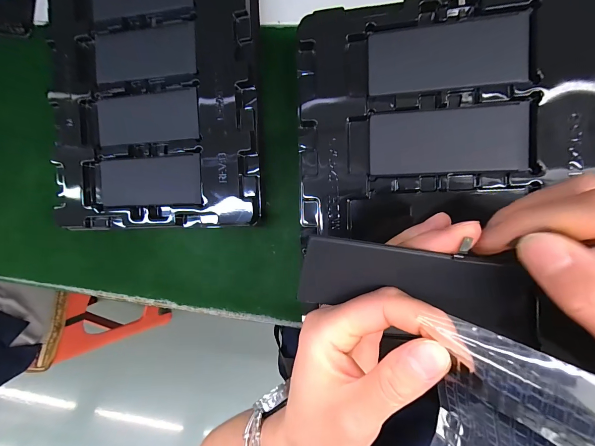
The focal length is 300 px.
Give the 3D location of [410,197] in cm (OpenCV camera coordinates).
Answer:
(8.8, -2.0, 23.0)

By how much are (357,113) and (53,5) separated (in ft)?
1.126

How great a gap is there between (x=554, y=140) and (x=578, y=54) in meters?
0.057

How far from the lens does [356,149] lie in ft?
0.766

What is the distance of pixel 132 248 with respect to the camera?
1.100ft

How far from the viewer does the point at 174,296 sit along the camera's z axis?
325 mm

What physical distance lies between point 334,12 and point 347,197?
0.143 m

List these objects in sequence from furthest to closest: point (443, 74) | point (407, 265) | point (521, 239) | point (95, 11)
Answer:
point (95, 11), point (443, 74), point (407, 265), point (521, 239)

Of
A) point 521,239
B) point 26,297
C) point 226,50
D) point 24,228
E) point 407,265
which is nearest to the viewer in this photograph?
point 521,239

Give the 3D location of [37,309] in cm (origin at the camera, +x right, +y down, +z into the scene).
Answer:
(-52.9, 17.5, 60.0)

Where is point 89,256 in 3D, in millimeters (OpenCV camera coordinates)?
(-250, 40, 356)

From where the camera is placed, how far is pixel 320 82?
23.6 centimetres

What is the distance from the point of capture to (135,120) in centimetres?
29.4

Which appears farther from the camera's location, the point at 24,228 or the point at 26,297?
the point at 26,297

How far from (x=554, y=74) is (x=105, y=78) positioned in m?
0.383

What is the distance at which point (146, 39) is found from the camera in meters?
0.287

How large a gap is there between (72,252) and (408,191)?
1.283 ft

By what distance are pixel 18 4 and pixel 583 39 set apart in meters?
0.529

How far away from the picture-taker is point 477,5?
8.34 inches

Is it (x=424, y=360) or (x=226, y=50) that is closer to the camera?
(x=424, y=360)

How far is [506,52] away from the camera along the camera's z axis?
0.212 metres

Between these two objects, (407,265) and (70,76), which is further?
(70,76)

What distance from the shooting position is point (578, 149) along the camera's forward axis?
0.656 ft
